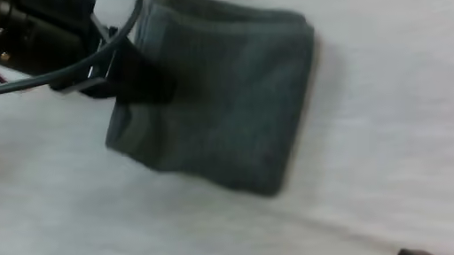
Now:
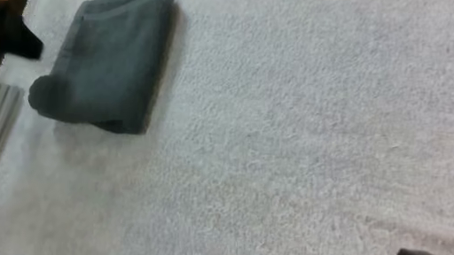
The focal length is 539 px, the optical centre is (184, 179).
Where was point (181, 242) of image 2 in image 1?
[93, 243]
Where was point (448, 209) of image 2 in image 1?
[325, 201]
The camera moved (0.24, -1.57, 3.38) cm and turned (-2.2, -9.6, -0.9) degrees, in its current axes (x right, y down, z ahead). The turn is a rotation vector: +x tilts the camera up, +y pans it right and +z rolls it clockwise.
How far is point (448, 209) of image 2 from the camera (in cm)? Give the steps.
Same point in image 1: (325, 201)
Lens distortion: small
Corrected for the turn = (325, 201) rotated by (2.2, 9.6, 0.9) degrees = (426, 184)
Disparity in y = 184 - 209 = -25 px
Pixels from centre = 184 - 179 = 5 px
Depth = (focal length · move down - pixels from centre · move ahead) / disparity = (539 · (-1.57) - 5 · 3.38) / (-25) = (-846.23 - 16.9) / (-25) = -863.13 / (-25) = 34.5 cm
